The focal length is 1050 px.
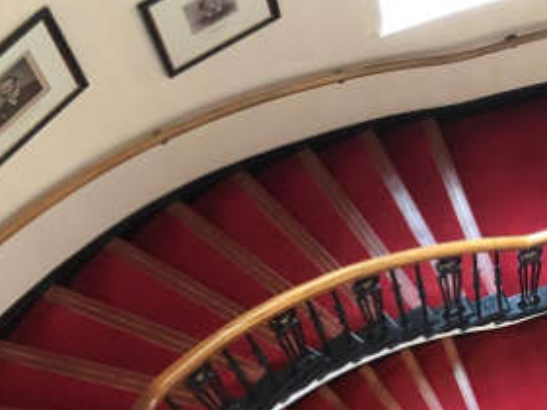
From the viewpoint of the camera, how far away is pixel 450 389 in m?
7.77

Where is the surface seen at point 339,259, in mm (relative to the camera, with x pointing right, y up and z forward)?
(469, -375, 7311)

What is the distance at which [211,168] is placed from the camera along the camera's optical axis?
780 cm

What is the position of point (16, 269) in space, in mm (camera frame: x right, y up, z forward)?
(-1543, -403, 7156)

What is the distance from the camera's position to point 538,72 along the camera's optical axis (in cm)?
795

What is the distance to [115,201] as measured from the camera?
7464mm

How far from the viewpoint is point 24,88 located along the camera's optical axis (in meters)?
6.32

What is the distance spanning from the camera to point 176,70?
694 centimetres

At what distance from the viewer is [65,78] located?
6463 millimetres

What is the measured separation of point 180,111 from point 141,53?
69 centimetres

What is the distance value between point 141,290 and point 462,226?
7.23 feet

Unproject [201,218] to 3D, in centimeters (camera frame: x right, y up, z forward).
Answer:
(-46, -9, 762)

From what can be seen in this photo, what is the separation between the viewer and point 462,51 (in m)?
7.60

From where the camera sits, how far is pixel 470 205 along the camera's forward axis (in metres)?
7.65

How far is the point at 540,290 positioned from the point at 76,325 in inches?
119
